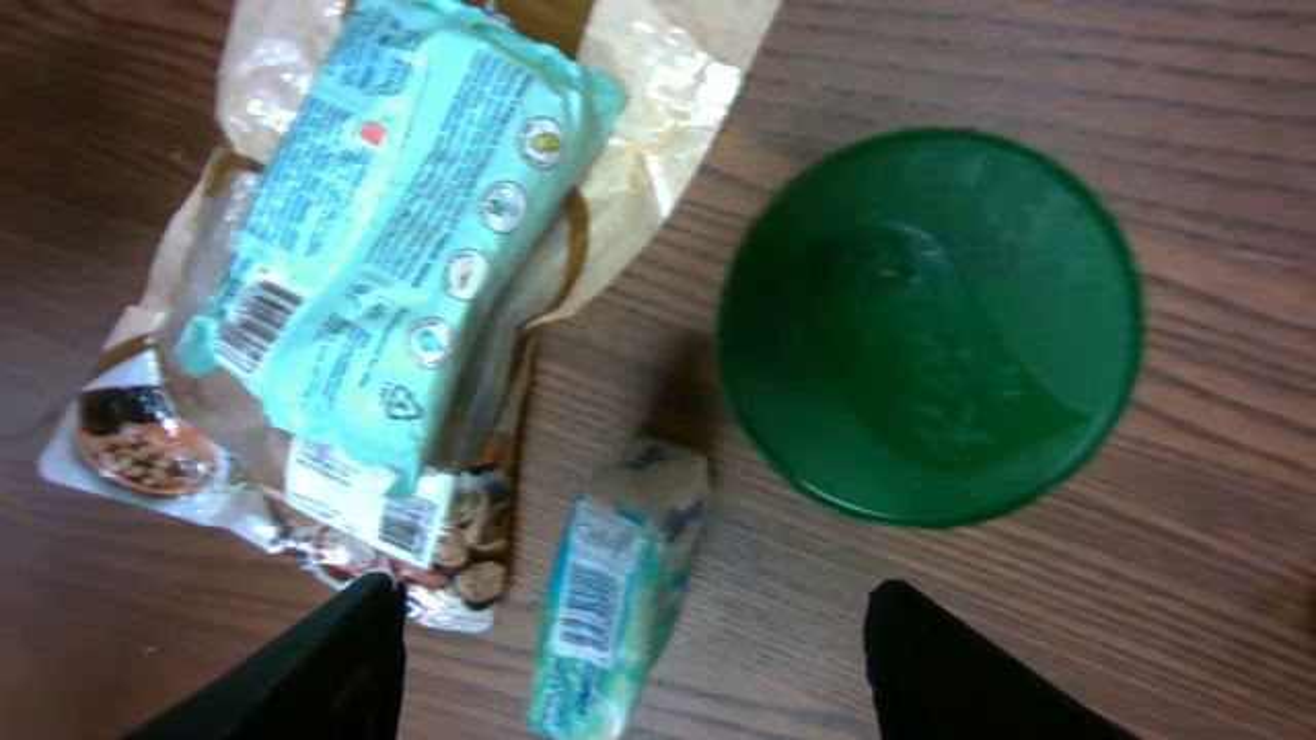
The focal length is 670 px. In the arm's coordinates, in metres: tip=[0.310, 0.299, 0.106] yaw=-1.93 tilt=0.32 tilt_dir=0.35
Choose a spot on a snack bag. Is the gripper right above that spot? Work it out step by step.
Snack bag: at (619, 582)
Going straight down, the gripper lands at: (730, 414)
Offset right in the picture ≈ -0.021 m
Offset up in the picture ≈ -0.029 m
Picture right, in the arm's axes = (cos(yaw), sin(yaw)) = (cos(-1.93), sin(-1.93)) = (-0.352, -0.936)
Picture up, in the arm's axes = (-sin(yaw), cos(yaw)) = (0.936, -0.352)
Move = offset right · picture right + offset up · picture up = -0.021 · (-0.352, -0.936) + (-0.029) · (0.936, -0.352) = (-0.020, 0.030) m
New position = tip + move = (0.310, 0.299) + (-0.020, 0.030) = (0.290, 0.329) m
Distance to move = √((-0.020)² + 0.030²) = 0.036 m
Lined up (within 0.02 m)? 0.036 ≥ 0.02, so no
